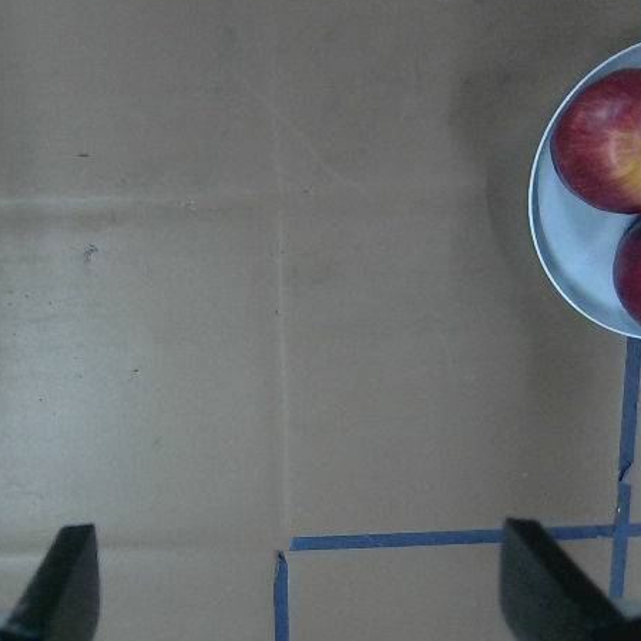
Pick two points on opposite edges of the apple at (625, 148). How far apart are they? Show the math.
Physical span ≈ 7.7 cm
Opposite edges: (625, 69), (625, 212)
Span in pixels = 212 - 69 = 143 px
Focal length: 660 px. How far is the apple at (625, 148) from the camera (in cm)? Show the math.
Distance from the camera = focal length × physical span / span in pixels = 660 × 7.7 / 143 = 35.5 cm
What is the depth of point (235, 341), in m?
0.43
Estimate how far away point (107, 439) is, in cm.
44.1
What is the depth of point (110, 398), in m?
0.44
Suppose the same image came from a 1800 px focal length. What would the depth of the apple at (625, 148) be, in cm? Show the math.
Distance from the camera = focal length × physical span / span in pixels = 1800 × 7.7 / 143 = 96.9 cm
